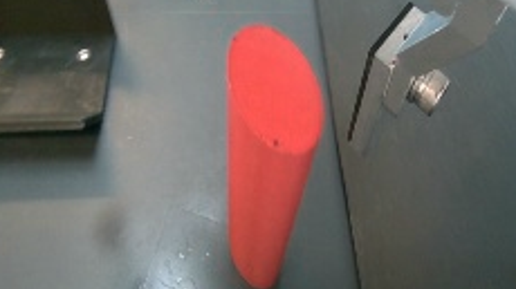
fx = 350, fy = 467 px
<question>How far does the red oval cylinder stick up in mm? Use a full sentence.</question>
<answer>In this pose, the height of the red oval cylinder is 152 mm.</answer>
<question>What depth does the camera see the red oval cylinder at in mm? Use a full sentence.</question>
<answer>The range from the camera to the red oval cylinder is 144 mm.</answer>
